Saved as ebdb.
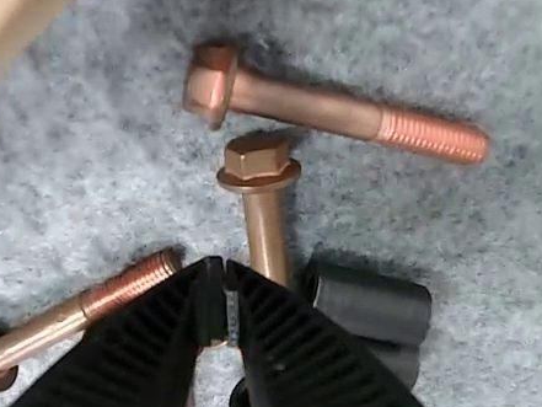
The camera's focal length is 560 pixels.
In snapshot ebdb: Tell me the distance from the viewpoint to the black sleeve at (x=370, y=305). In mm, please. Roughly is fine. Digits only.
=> 157
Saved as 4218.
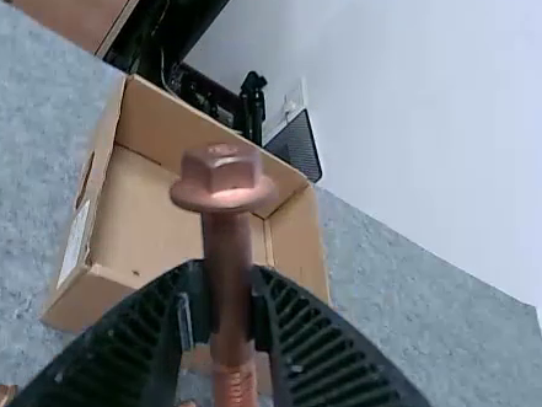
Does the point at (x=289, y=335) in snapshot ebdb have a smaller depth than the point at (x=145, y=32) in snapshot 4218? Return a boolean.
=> true
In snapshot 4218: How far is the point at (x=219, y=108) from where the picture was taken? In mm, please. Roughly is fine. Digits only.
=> 1481
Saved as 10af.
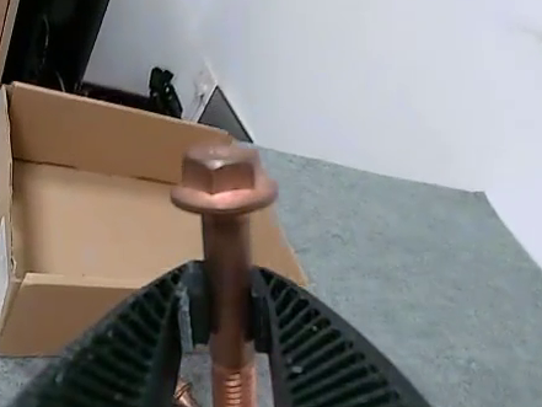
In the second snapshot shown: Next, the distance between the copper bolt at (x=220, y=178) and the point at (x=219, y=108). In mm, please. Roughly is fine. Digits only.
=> 1393
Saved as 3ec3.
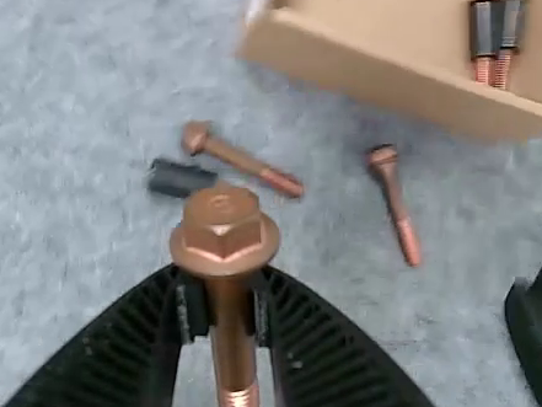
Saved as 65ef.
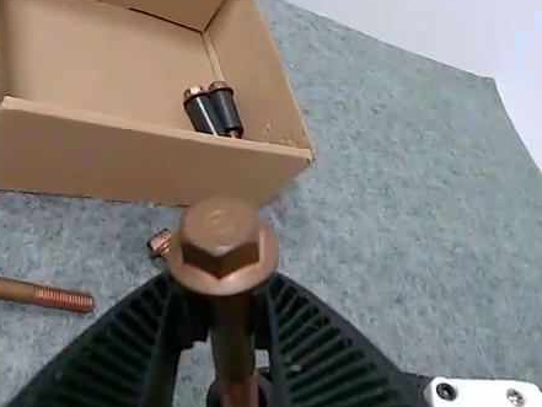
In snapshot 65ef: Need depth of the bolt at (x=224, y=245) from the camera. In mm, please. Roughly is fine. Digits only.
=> 109
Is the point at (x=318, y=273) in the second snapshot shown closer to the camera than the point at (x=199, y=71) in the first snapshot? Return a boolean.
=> false
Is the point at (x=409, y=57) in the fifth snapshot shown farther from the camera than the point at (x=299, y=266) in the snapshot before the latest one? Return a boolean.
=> true
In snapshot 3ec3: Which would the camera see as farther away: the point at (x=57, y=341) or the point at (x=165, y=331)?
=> point at (x=57, y=341)
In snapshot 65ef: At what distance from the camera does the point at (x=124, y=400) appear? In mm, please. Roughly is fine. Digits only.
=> 89
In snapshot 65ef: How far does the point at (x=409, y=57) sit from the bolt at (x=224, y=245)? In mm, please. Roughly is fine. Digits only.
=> 626
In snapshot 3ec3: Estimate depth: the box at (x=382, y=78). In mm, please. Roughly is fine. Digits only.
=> 300
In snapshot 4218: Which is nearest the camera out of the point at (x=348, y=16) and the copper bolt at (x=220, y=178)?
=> copper bolt at (x=220, y=178)
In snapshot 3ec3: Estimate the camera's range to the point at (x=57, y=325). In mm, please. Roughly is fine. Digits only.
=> 280
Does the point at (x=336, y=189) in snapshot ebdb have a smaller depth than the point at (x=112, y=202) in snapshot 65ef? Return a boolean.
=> true
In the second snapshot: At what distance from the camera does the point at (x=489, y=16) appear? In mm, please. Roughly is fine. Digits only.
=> 948
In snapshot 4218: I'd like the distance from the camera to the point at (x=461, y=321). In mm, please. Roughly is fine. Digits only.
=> 616
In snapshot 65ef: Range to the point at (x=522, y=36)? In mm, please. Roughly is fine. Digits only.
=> 700
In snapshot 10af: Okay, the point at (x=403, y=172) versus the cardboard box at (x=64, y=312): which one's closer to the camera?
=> cardboard box at (x=64, y=312)
